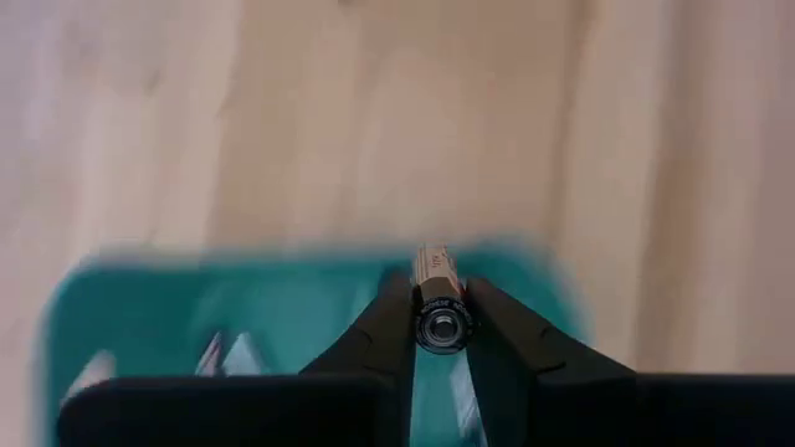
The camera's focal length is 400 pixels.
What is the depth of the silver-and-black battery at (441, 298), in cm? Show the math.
Actual span ≈ 1.0 cm
Edge pixels: (415, 300), (461, 297)
Span in the image = √((461 - 415)² + (300 - 297)²) = 46 px
Depth = focal length × actual span / span in the image = 400 × 1.0 / 46 = 8.7 cm
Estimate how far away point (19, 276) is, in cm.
24.9
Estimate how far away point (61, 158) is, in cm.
25.0
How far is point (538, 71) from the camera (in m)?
0.215
